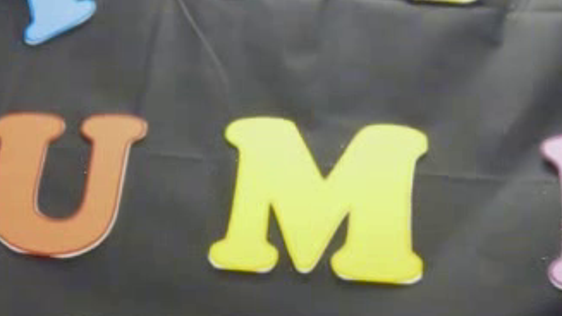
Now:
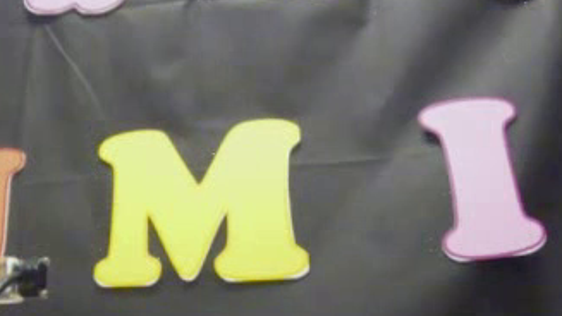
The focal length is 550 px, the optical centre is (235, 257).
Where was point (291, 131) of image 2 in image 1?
[418, 140]
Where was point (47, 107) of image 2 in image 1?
[173, 80]
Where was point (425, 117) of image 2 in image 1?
[547, 147]
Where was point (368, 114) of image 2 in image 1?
[493, 134]
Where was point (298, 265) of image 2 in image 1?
[411, 271]
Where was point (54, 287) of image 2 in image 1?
[164, 262]
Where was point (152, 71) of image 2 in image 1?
[285, 59]
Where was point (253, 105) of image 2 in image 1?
[383, 108]
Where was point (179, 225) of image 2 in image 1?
[300, 217]
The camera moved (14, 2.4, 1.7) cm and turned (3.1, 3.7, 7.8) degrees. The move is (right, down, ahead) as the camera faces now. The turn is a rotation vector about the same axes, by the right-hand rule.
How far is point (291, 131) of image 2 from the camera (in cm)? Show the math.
Match in image 1: (418, 140)
Lens distortion: too large to triangulate
Depth ≈ 92.4 cm
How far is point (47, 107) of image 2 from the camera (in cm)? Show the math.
Match in image 1: (173, 80)
Lens distortion: too large to triangulate
Depth ≈ 99.6 cm
